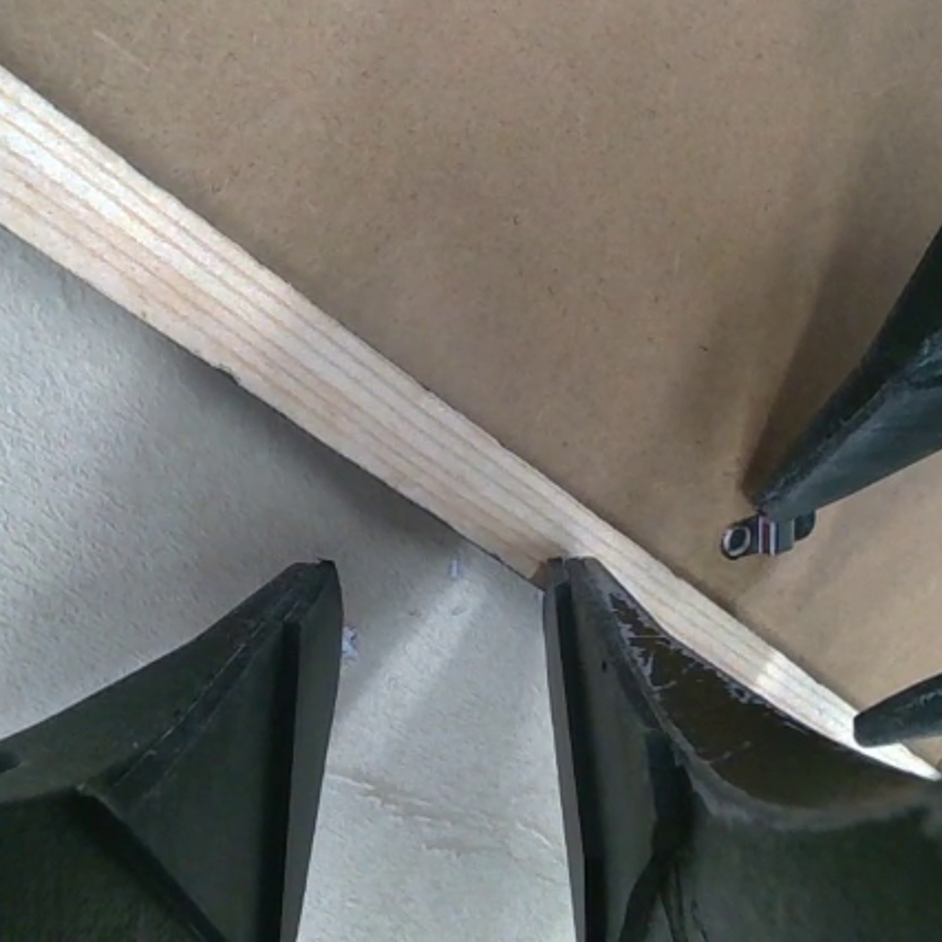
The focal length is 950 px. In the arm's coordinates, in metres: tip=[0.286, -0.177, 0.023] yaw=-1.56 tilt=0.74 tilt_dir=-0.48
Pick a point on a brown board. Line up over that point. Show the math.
Brown board: pixel (581, 120)
Where the gripper would land: (418, 556)
Offset right in the image ≈ 0.024 m
Offset up in the image ≈ 0.071 m
Image right, in the arm's axes = (cos(yaw), sin(yaw)) = (cos(-1.56), sin(-1.56)) = (0.011, -1.000)
Image up, in the arm's axes = (-sin(yaw), cos(yaw)) = (1.000, 0.011)
Move = offset right × image right + offset up × image up = 0.024 × (0.011, -1.000) + 0.071 × (1.000, 0.011) = (0.071, -0.023) m
New position = tip + move = (0.286, -0.177) + (0.071, -0.023) = (0.357, -0.200) m
Distance to move = √(0.071² + (-0.023)²) = 0.075 m
Lined up before moving (within 0.02 m)? 0.075 ≥ 0.02, so no
